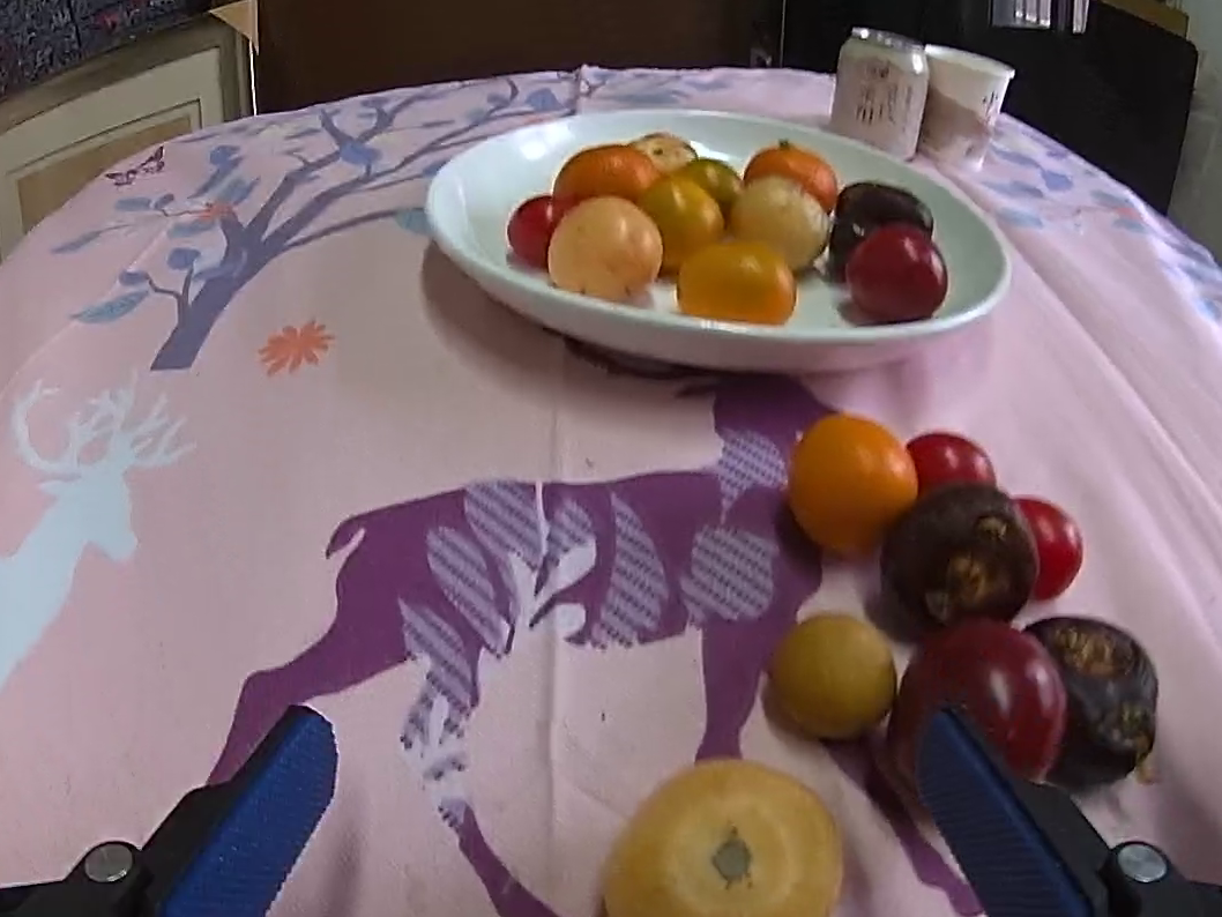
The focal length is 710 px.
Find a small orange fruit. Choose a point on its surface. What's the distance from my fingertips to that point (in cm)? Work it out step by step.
Where the fingertips would meet: at (622, 701), depth ~ 13.1 cm
Small orange fruit: at (850, 471), depth ~ 17.1 cm
Ahead = object depth - fingertip depth = 17.1 - 13.1 = 4.0 cm
Right of the fingertips ~ 5.7 cm
Down from the fingertips ~ -4.6 cm
Distance = sqrt(ahead**2 + right**2 + down**2) = sqrt(4.0**2 + 5.7**2 + (-4.6)**2) = 8.3 cm
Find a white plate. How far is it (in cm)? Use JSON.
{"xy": [471, 200], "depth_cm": 29.3}
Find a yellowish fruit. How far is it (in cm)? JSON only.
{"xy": [722, 878], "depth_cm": 10.5}
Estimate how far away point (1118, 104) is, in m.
0.988
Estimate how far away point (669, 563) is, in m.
0.189
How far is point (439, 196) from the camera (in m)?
0.269
